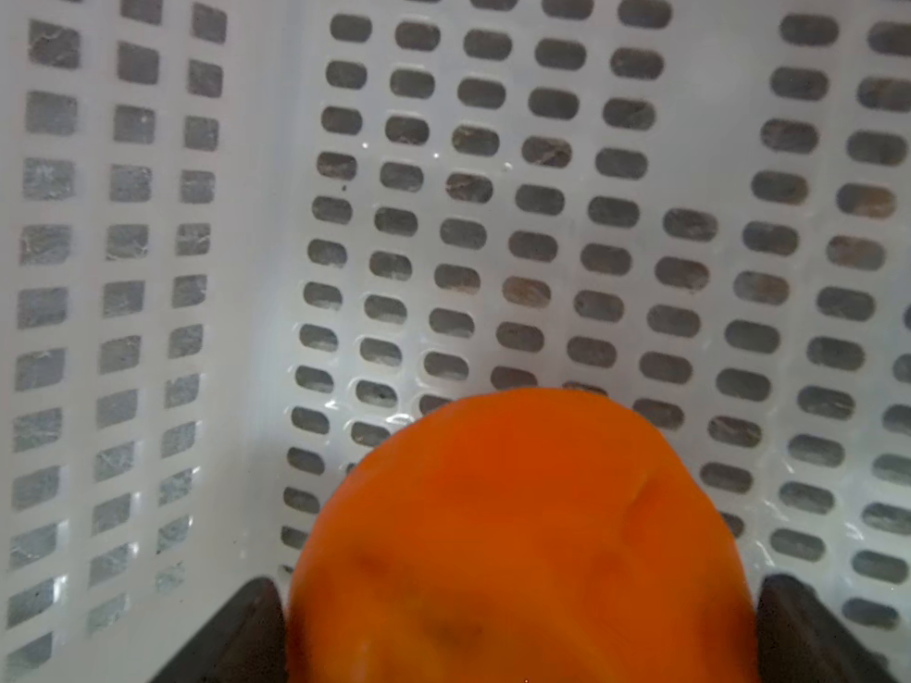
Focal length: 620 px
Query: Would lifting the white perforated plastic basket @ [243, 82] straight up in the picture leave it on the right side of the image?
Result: No
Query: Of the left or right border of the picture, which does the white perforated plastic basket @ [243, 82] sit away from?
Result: Right
